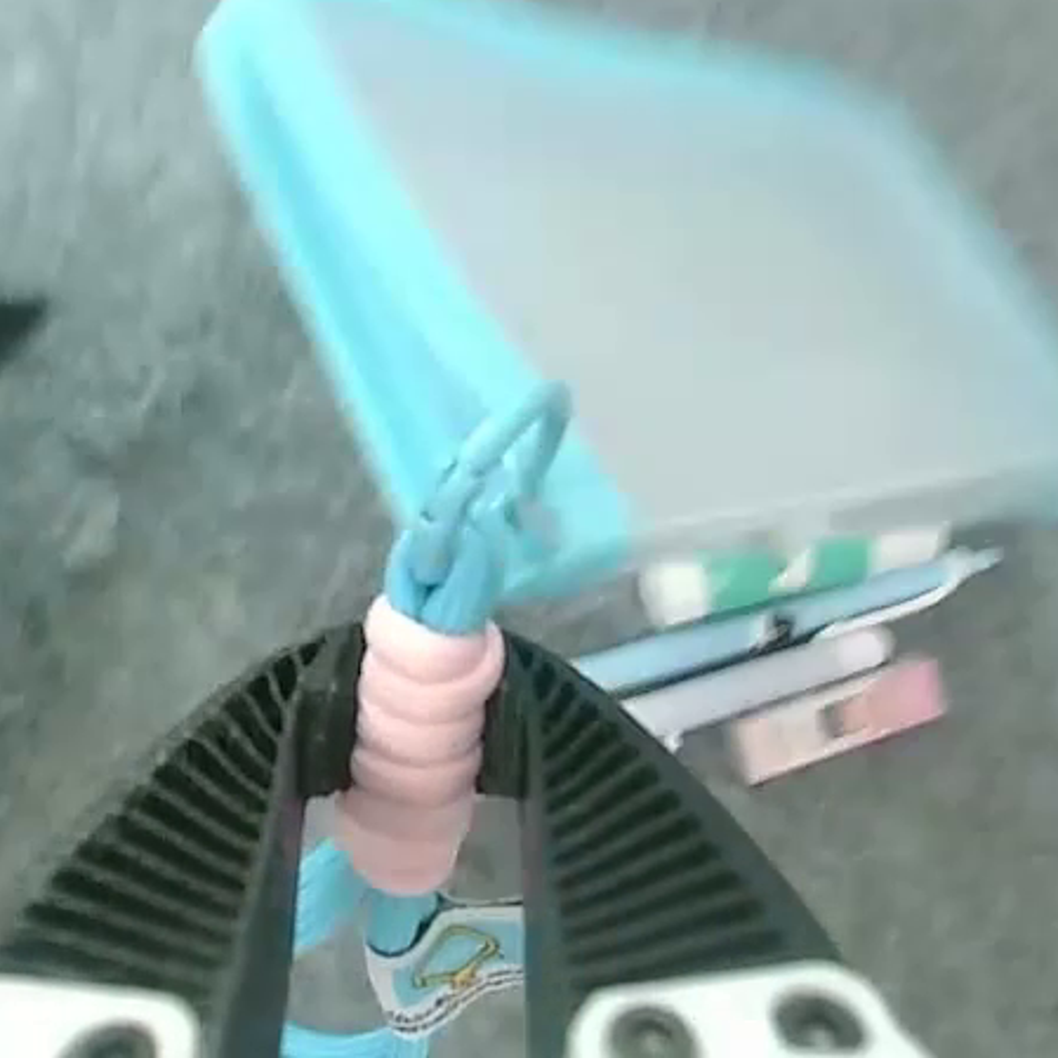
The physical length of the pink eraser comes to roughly 6.4 centimetres.
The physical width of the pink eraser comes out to 1.9 centimetres.
